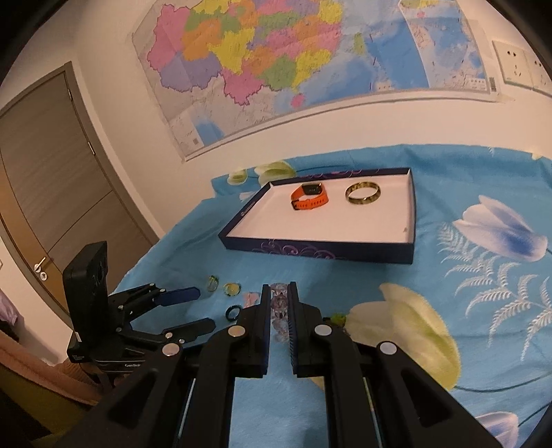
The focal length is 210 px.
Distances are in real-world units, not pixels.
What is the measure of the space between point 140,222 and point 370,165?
1384 mm

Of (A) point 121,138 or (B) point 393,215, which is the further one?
(A) point 121,138

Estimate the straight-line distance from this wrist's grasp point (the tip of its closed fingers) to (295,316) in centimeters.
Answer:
4.1

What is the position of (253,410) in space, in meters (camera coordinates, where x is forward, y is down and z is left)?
(0.141, 0.153, 0.021)

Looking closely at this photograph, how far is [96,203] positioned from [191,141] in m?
0.885

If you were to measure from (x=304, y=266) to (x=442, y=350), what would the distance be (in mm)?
189

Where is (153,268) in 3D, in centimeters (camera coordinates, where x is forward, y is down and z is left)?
(42.2, 7.0, 28.4)

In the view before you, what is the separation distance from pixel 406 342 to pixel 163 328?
312mm

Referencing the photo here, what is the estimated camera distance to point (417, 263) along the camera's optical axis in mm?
193

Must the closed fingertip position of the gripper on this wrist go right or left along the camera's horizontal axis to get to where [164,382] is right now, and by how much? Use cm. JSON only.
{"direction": "left", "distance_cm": 3.6}

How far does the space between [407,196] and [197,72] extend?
0.597 meters

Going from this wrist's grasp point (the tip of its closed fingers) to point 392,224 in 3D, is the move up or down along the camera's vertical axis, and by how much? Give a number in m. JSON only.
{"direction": "up", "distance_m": 0.054}

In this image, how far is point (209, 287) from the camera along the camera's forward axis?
0.300 metres

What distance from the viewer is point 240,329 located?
0.078m

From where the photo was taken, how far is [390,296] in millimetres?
181

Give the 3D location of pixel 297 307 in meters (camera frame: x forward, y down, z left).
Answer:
(0.096, 0.032, -0.009)

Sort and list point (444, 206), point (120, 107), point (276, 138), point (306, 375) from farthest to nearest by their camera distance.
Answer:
point (120, 107) → point (276, 138) → point (444, 206) → point (306, 375)

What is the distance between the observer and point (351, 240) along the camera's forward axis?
0.869ft

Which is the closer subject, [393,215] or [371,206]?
[393,215]

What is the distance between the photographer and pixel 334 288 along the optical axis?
0.718 ft

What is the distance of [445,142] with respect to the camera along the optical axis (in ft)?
0.912

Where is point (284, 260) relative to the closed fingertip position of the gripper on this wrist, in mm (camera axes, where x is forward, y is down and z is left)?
(158, -7, -9)

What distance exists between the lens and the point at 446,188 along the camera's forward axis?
0.251 metres

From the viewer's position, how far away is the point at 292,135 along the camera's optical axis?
17.80 inches

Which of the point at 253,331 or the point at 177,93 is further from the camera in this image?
the point at 177,93

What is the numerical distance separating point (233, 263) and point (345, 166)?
0.298 m

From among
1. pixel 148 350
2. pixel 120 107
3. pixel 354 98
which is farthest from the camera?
pixel 120 107
